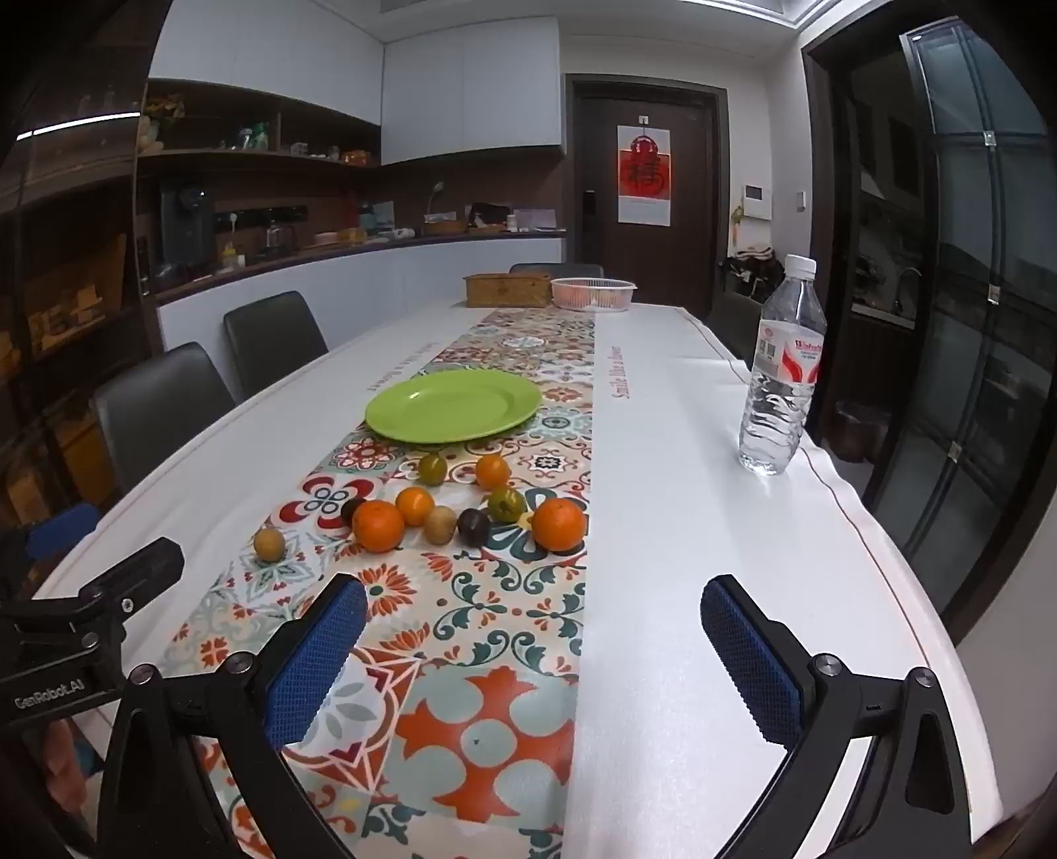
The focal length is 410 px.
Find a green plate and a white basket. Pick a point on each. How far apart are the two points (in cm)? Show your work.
Green plate: at (446, 407), depth ≈ 51.5 cm
White basket: at (574, 293), depth ≈ 111.6 cm
Difference across the image ≈ 46.7 cm
Depth difference = 111.6 - 51.5 = 60.1 cm
Total distance = sqrt(difference across the image^2 + depth difference^2) = sqrt(46.7^2 + 60.1^2) = 76.1 cm
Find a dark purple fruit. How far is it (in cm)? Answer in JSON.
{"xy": [471, 523], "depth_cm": 29.3}
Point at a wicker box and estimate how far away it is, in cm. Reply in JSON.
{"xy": [486, 291], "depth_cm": 117.4}
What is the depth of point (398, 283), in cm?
200.9
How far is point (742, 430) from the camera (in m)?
0.393
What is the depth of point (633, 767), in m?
0.154
